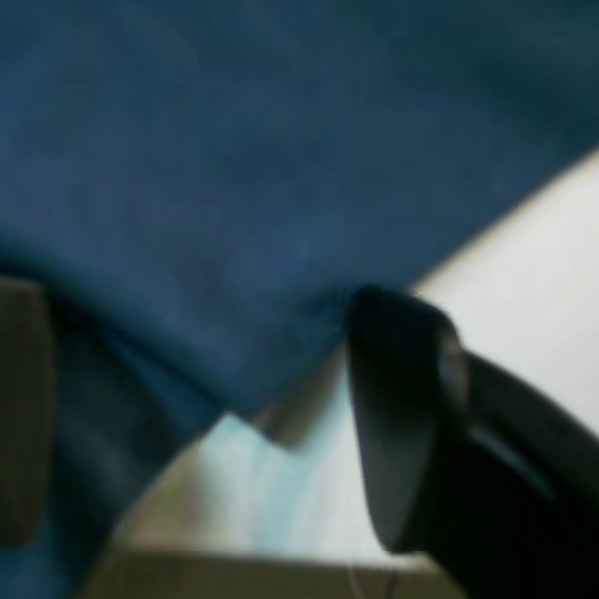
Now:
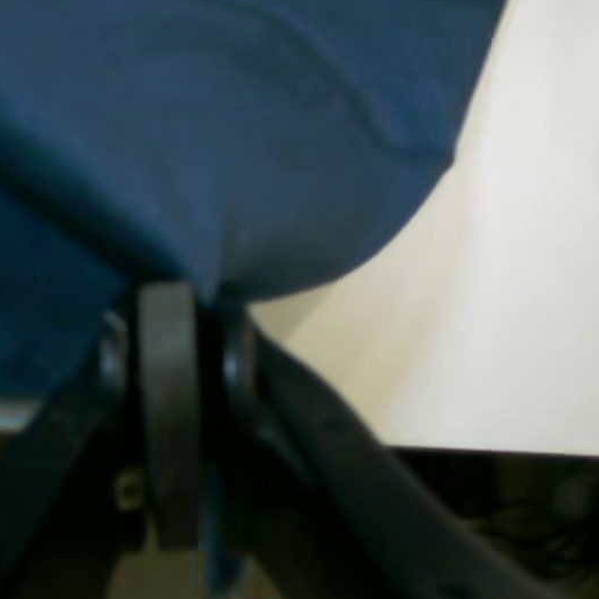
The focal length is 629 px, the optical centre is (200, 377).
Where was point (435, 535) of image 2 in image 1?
on the gripper
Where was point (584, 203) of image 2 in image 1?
out of view
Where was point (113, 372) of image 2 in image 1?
on the gripper
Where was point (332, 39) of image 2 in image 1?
out of view
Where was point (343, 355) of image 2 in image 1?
out of view
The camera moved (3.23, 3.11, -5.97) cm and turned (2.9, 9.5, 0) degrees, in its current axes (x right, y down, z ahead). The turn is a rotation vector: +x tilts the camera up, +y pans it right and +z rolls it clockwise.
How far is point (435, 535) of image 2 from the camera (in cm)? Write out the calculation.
Same point in image 1: it moves with the camera, so can't triangulate
Depth by eye ≈ 6.3 cm
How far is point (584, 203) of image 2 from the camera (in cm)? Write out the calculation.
Same point in image 1: out of view, so can't triangulate
Depth by eye ≈ 19.9 cm
